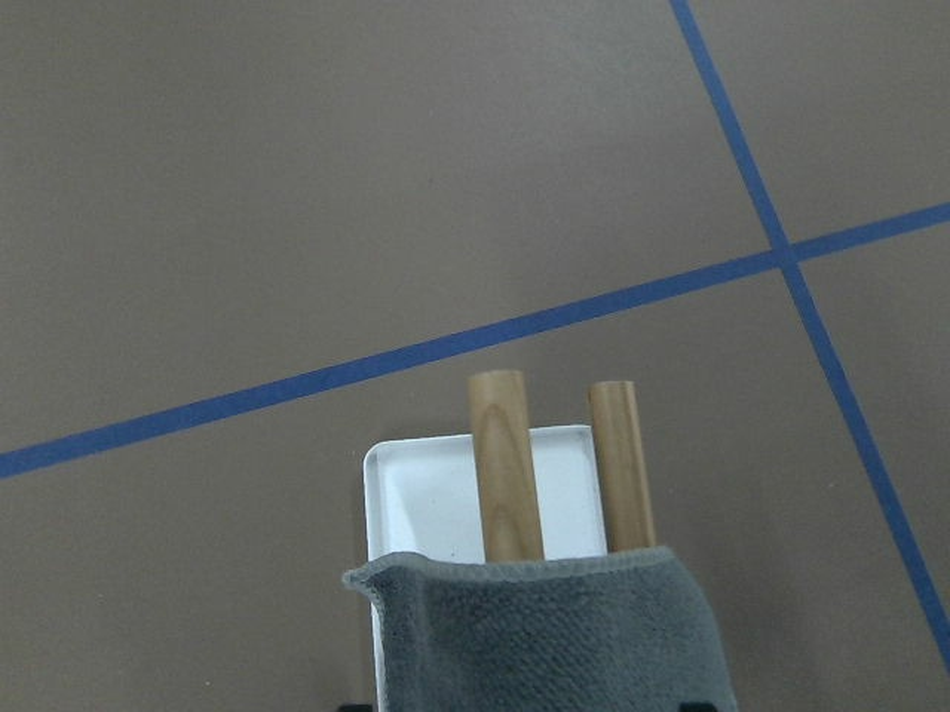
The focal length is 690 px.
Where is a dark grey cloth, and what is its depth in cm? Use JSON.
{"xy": [579, 648], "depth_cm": 12.2}
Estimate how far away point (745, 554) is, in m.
0.31
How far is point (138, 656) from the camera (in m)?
0.27
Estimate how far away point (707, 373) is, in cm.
32.6
